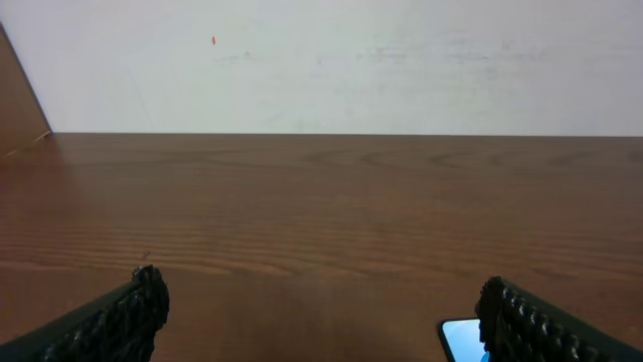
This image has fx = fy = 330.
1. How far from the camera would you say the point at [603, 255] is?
Somewhere near 34 centimetres.
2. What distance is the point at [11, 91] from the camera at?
It's roughly 55 centimetres from the lens.
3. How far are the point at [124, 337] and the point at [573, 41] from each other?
Just about 69 centimetres.
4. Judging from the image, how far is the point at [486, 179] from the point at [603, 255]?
My estimate is 17 centimetres.
